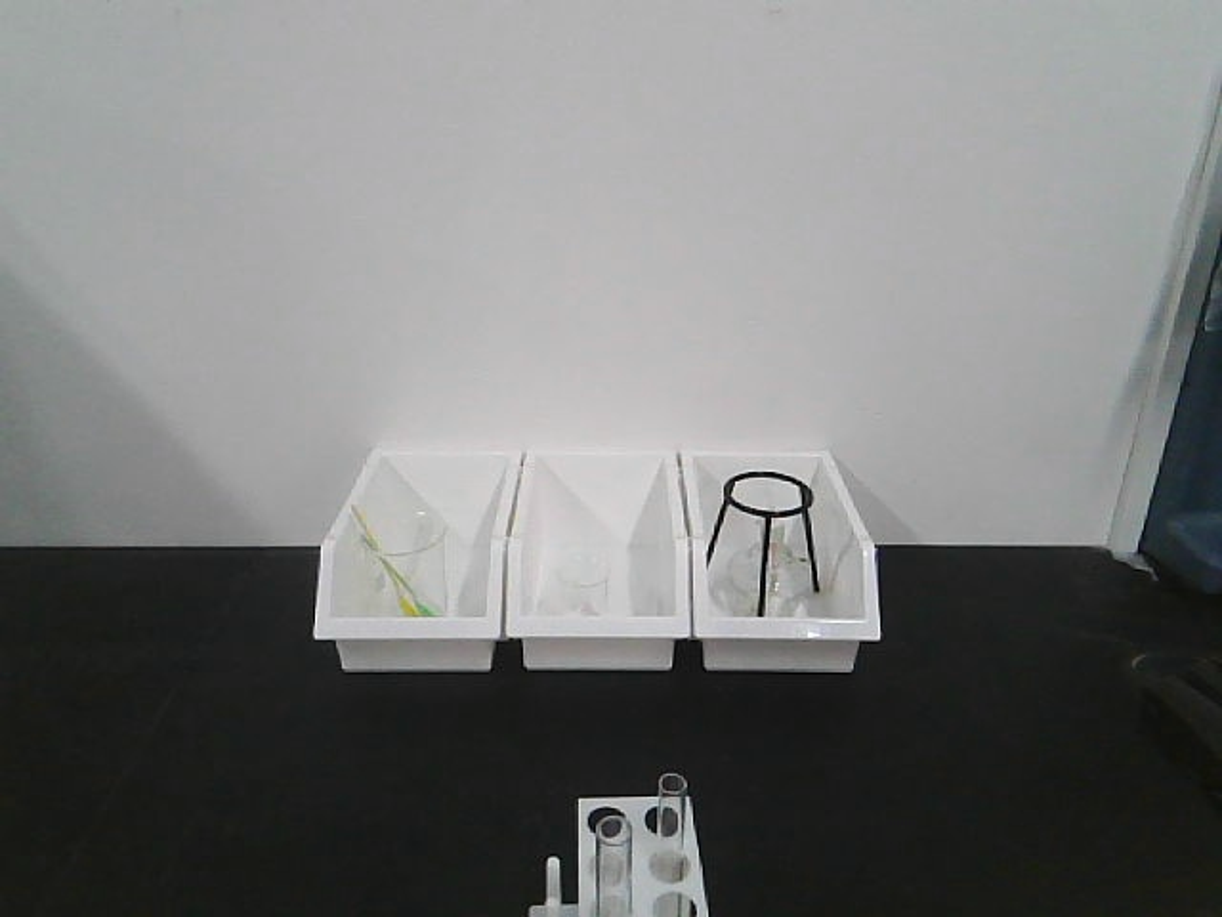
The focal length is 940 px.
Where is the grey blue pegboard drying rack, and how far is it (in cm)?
(1184, 535), 93.7 cm
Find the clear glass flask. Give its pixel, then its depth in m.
(789, 570), 0.900 m
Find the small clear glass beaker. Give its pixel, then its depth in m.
(585, 579), 0.931 m
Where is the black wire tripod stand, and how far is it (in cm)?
(797, 511), 97.0 cm
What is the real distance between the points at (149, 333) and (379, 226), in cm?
25.7
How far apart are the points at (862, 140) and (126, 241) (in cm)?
68.6
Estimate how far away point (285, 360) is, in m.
0.928
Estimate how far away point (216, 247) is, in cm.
88.9
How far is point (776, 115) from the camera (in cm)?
83.4
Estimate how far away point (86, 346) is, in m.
0.916
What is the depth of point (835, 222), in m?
0.875
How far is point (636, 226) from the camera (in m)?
0.873
